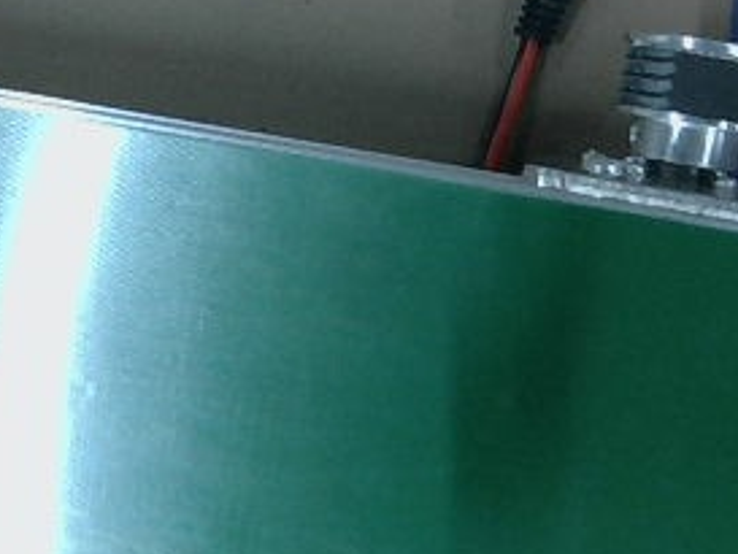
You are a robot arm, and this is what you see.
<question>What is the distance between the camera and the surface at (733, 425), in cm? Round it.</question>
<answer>Roughly 19 centimeters from the viewpoint.</answer>
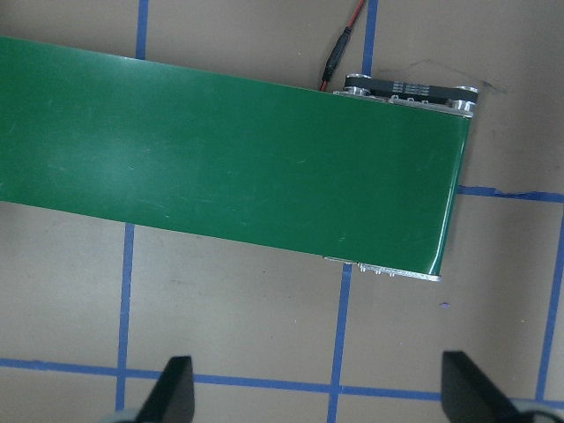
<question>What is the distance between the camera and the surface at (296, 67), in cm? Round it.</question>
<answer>Roughly 44 centimeters from the viewpoint.</answer>
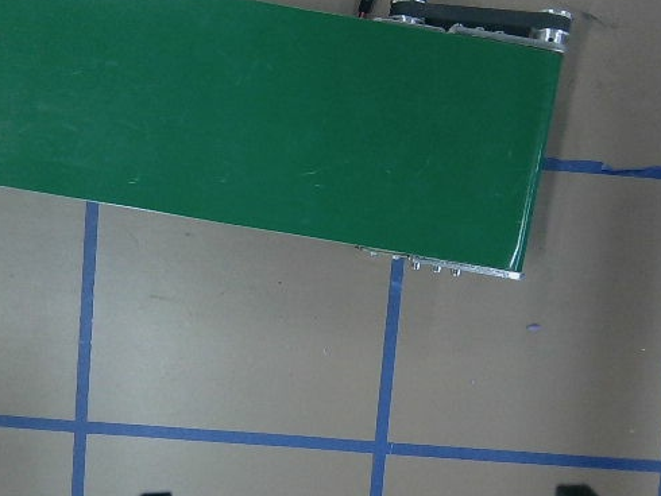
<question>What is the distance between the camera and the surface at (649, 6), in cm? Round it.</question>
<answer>Roughly 49 centimeters from the viewpoint.</answer>
